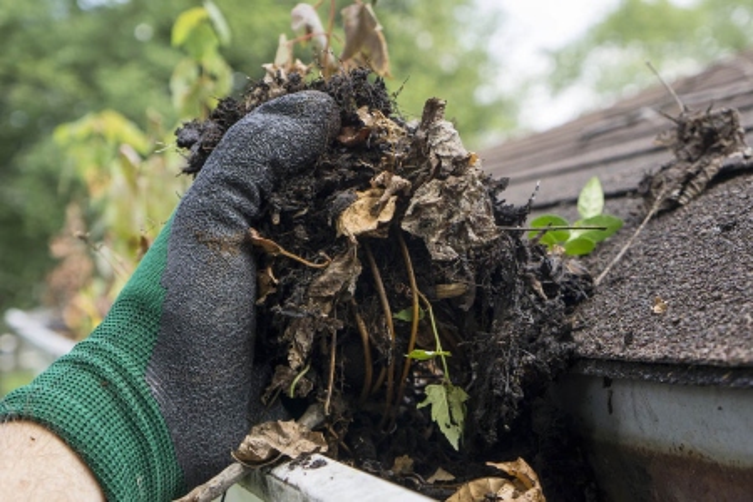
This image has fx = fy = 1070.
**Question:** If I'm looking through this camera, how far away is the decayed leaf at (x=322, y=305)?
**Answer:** 461 mm

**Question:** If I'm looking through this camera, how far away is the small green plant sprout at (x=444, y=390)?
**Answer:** 469 mm

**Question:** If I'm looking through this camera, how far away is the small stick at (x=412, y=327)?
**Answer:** 466 mm

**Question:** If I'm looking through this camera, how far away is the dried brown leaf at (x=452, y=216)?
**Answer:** 463 mm

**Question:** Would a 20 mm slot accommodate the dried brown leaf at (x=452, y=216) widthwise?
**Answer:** Nope

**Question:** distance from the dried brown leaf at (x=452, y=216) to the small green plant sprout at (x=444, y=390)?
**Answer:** 76 mm

